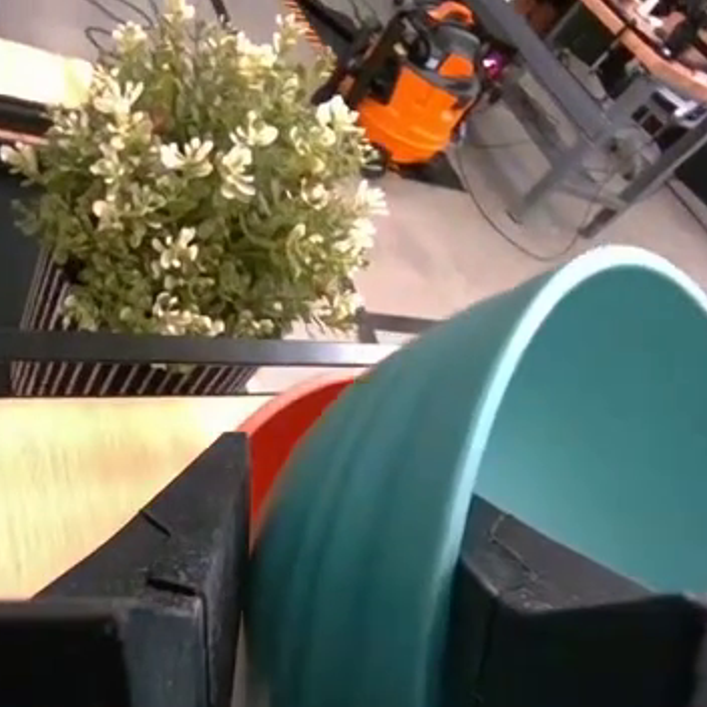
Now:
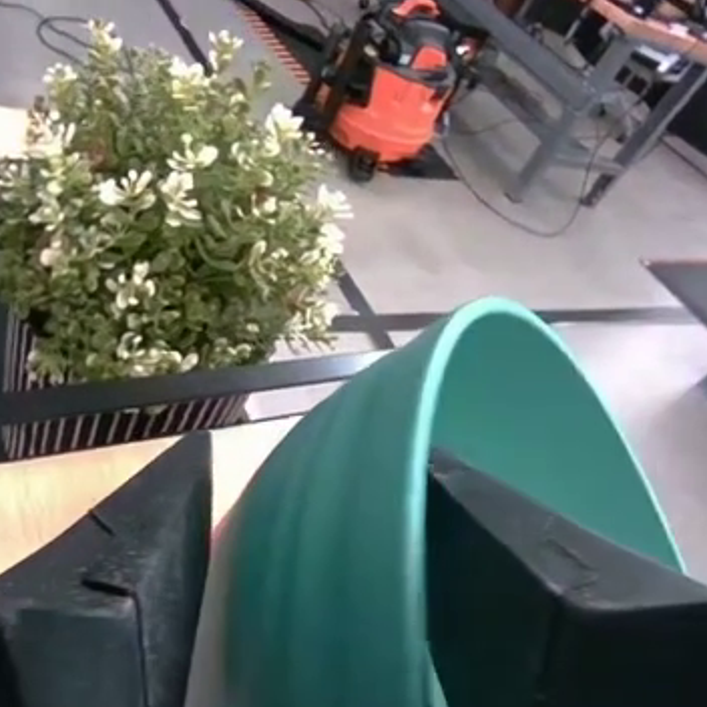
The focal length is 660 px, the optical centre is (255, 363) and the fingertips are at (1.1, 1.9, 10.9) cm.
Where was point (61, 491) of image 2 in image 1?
[87, 433]
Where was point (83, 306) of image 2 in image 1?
[123, 260]
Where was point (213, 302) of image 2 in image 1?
[246, 275]
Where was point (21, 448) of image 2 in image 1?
[31, 384]
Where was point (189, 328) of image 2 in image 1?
[220, 297]
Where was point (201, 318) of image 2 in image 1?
[233, 289]
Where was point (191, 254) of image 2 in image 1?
[233, 226]
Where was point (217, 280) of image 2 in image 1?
[253, 255]
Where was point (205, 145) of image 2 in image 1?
[266, 125]
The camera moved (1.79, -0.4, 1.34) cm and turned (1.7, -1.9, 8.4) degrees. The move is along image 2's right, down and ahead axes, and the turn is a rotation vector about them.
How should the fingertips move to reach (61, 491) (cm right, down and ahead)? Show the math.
Match in image 1: (87, 433)
Lens distortion: small
Corrected for the turn = (87, 433) rotated by (-1.7, 1.9, -8.4) degrees = (123, 474)
Shift in x = 123 - 61 = 62 px
Pixels from centre = 123 - 255 = -132 px
Depth = (focal length * move right - pixels from centre * move ahead) / shift = (660 * 1.79 - (-132) * 1.34) / 62 = (1181.4 - (-176.88)) / 62 = 1358.28 / 62 = 21.9 cm
Right of the camera = (x - centre x) * depth / focal length = (61 - 255) * 21.9 / 660 = -6.4 cm
Down from the camera = (y - centre y) * depth / focal length = (491 - 363) * 21.9 / 660 = 4.2 cm
From the fingertips = (right, down, depth) - fingertips = (-6.4, 4.2, 21.9) - (1.1, 1.9, 10.9) = (-7.5, 2.3, 11.0) cm
Between the fingers? no
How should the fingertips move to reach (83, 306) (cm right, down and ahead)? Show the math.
Match in image 1: (123, 260)
Lens distortion: small
Corrected for the turn = (123, 260) rotated by (-1.7, 1.9, -8.4) degrees = (134, 299)
Shift in x = 134 - 83 = 51 px
Pixels from centre = 134 - 255 = -121 px
Depth = (focal length * move right - pixels from centre * move ahead) / shift = (660 * 1.79 - (-121) * 1.34) / 51 = (1181.4 - (-162.14)) / 51 = 1343.54 / 51 = 26.3 cm
Right of the camera = (x - centre x) * depth / focal length = (83 - 255) * 26.3 / 660 = -6.9 cm
Down from the camera = (y - centre y) * depth / focal length = (306 - 363) * 26.3 / 660 = -2.3 cm
From the fingertips = (right, down, depth) - fingertips = (-6.9, -2.3, 26.3) - (1.1, 1.9, 10.9) = (-8.0, -4.2, 15.4) cm
Between the fingers? no
